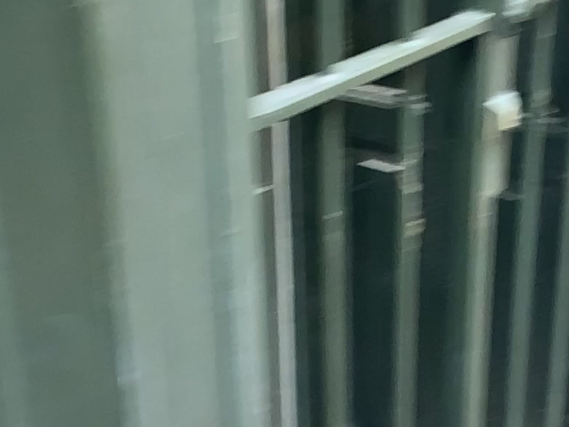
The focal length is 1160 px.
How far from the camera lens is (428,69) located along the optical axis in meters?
1.16

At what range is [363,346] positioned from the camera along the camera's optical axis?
1235mm

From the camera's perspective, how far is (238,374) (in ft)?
3.06

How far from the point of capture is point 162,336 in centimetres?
91

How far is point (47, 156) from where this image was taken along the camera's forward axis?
775 millimetres

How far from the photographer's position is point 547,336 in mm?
1820

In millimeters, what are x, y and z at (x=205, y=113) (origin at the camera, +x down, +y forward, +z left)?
(-72, 849, 57)

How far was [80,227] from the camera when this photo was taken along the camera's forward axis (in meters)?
0.78

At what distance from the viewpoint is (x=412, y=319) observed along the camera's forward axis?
1.29 metres

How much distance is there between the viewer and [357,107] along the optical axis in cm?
112
